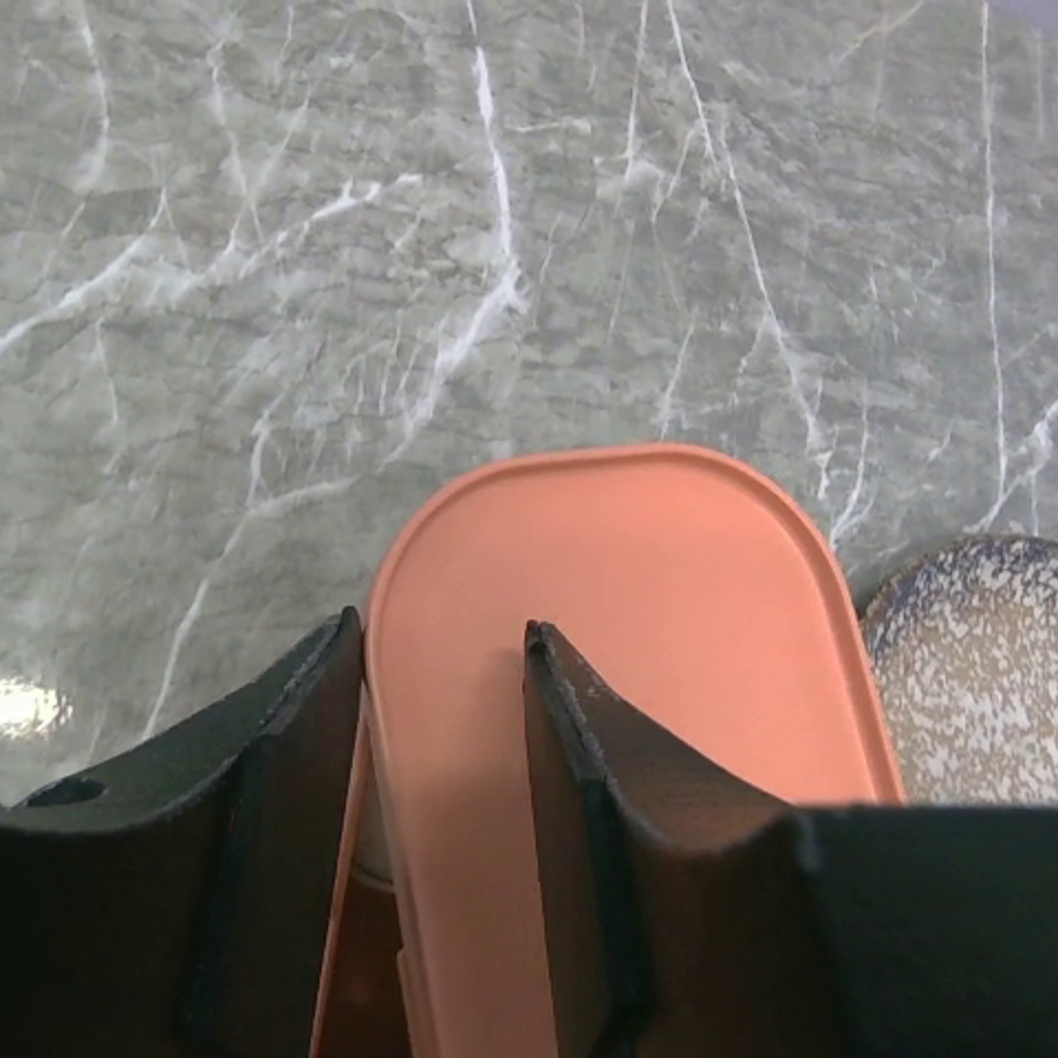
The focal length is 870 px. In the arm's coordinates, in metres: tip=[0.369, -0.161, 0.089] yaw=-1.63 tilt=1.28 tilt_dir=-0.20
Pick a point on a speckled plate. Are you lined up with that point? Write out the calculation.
Speckled plate: at (1030, 666)
Going straight down, the gripper lands at: (405, 655)
Offset right in the picture: about 0.263 m
Offset up in the picture: about 0.034 m
Picture right, in the arm's axes = (cos(yaw), sin(yaw)) = (cos(-1.63), sin(-1.63)) = (-0.059, -0.998)
Picture up, in the arm's axes = (-sin(yaw), cos(yaw)) = (0.998, -0.059)
Move = offset right * picture right + offset up * picture up = 0.263 * (-0.059, -0.998) + 0.034 * (0.998, -0.059) = (0.018, -0.264) m
New position = tip + move = (0.369, -0.161) + (0.018, -0.264) = (0.387, -0.425) m
Length of the move = sqrt(0.018^2 + (-0.264)^2) = 0.265 m
Lined up (within 0.02 m)? 0.265 >= 0.02, so no
